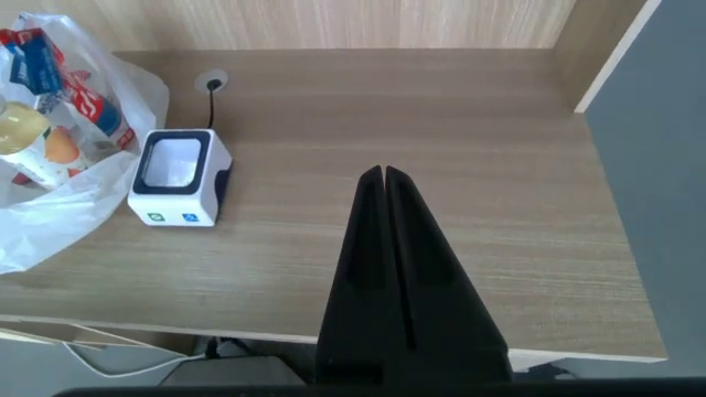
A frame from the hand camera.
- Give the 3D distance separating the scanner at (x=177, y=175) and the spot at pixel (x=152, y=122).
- about 0.132 m
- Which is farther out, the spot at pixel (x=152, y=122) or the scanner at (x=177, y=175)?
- the spot at pixel (x=152, y=122)
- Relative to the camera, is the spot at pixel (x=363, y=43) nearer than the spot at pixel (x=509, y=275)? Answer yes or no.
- no
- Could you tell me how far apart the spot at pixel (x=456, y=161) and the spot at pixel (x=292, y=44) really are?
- about 0.343 m
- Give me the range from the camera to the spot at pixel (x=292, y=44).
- about 0.615 m
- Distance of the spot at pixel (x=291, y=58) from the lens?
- about 0.612 m
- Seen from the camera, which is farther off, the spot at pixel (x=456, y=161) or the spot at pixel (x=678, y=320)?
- the spot at pixel (x=678, y=320)
